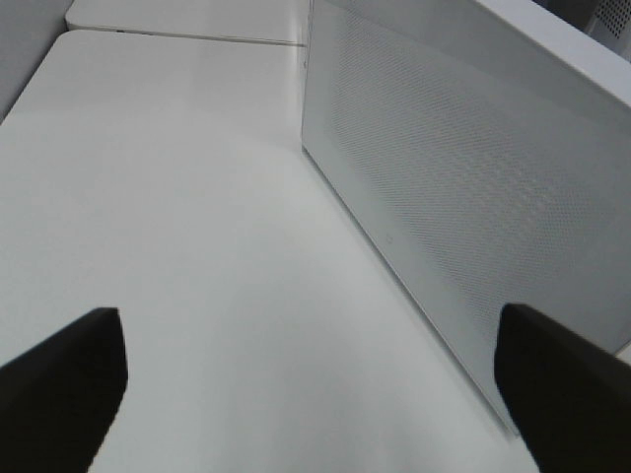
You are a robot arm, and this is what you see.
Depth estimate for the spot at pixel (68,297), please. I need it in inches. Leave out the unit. 14.7
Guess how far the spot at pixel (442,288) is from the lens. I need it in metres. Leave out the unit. 0.356
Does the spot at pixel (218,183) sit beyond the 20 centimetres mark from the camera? Yes
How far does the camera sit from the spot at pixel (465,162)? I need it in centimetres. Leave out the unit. 29.4
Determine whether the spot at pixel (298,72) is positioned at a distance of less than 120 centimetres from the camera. Yes
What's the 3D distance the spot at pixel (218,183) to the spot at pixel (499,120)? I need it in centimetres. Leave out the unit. 27.9
